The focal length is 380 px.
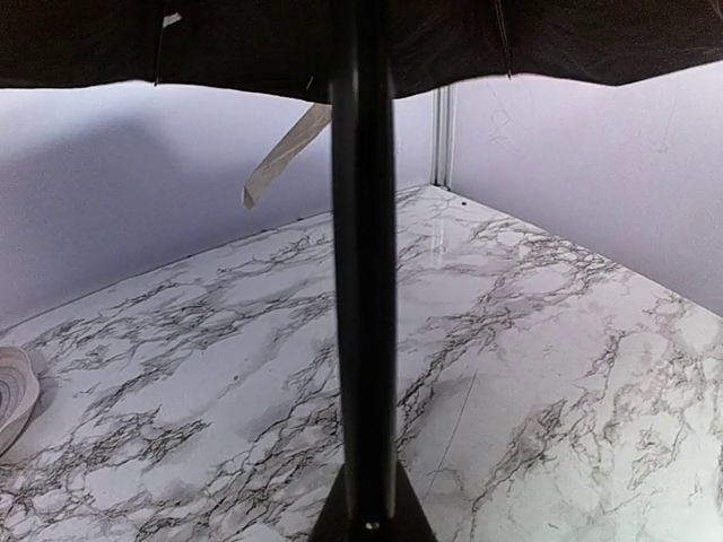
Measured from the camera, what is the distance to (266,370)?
0.34 metres

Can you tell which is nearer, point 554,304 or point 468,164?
point 554,304

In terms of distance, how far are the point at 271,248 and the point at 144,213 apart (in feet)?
0.68

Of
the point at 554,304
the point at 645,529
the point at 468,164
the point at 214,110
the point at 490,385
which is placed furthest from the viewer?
the point at 468,164

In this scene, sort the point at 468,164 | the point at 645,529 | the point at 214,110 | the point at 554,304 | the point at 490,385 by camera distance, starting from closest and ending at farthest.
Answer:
1. the point at 645,529
2. the point at 490,385
3. the point at 554,304
4. the point at 214,110
5. the point at 468,164

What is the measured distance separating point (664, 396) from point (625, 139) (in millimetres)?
400

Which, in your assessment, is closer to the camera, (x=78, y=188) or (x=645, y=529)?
(x=645, y=529)

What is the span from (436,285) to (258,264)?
0.797ft

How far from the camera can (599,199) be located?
1.790 feet

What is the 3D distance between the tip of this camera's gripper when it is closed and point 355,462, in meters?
0.04

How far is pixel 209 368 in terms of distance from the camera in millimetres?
343

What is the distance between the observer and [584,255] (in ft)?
1.67

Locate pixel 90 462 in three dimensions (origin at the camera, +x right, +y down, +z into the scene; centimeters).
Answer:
(-23.6, 15.7, 23.9)

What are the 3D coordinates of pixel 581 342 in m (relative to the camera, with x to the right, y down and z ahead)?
(0.223, 0.067, 0.354)

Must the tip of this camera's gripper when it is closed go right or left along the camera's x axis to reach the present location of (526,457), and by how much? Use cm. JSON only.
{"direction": "right", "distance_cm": 11.9}

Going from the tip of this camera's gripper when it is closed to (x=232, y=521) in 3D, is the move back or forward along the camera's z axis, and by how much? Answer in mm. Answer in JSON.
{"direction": "forward", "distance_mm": 122}

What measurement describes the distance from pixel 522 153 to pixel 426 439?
57.1cm

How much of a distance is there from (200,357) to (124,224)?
285 mm

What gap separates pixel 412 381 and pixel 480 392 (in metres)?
0.06

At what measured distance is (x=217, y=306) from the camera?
0.43 metres

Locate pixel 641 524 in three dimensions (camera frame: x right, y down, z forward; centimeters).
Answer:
(19.4, 17.5, 18.3)

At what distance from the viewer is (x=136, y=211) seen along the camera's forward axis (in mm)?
493

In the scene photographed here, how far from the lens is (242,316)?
1.358 feet

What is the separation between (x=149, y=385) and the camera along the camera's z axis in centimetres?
32.1

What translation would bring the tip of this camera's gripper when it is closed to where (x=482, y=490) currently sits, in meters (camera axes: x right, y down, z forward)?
(0.080, 0.096, 0.139)

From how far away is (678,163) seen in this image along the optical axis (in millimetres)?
412

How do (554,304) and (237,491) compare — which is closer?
(237,491)
